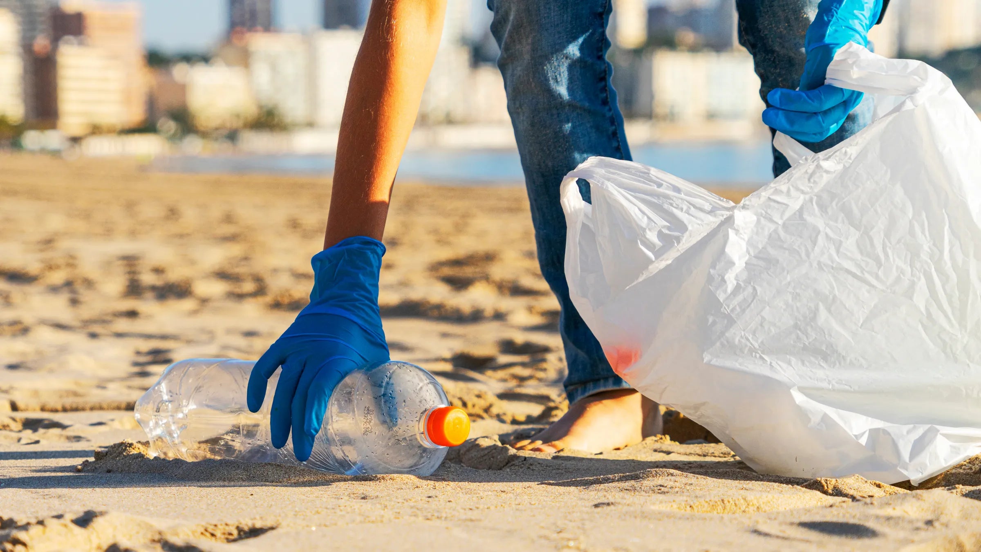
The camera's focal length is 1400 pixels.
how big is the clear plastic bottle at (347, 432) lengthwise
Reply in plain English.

0.31 m or so.

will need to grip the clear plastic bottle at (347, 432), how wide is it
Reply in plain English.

It measures about 0.09 m.

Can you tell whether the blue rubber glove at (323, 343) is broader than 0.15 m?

no

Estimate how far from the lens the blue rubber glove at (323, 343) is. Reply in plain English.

Its depth is about 1.24 m.

